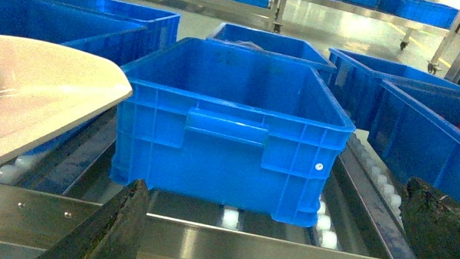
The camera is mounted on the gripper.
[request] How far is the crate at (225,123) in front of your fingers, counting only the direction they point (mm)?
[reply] About 240 mm
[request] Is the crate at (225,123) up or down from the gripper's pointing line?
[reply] Down
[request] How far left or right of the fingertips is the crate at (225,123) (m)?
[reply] 0.03 m to the left
